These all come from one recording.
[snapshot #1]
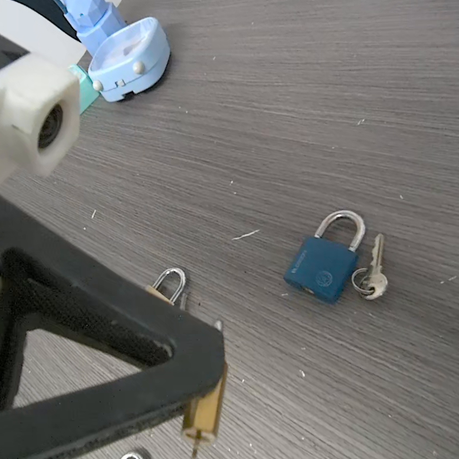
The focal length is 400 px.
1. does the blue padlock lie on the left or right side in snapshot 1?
Right.
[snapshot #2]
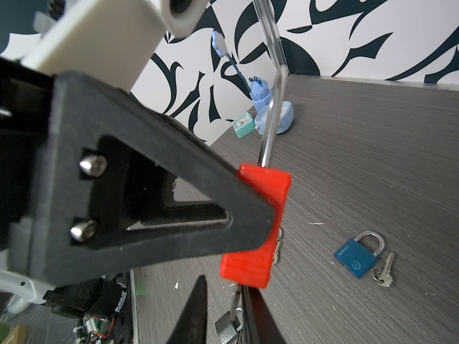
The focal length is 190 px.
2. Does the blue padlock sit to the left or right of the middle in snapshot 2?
Right.
